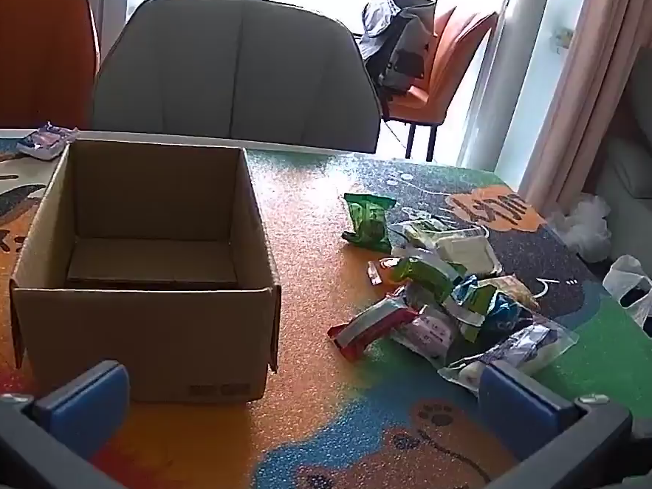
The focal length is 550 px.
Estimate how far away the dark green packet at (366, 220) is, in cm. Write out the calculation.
True size ≈ 5.5 cm
Edge pixels: (364, 247), (370, 194)
Apparent size = sqrt((370 - 364)^2 + (247 - 194)^2) = 53 px
Depth = focal length * true size / apparent size = 550 * 5.5 / 53 = 57.1 cm
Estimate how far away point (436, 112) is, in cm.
212.7
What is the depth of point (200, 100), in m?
0.886
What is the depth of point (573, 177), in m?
2.060
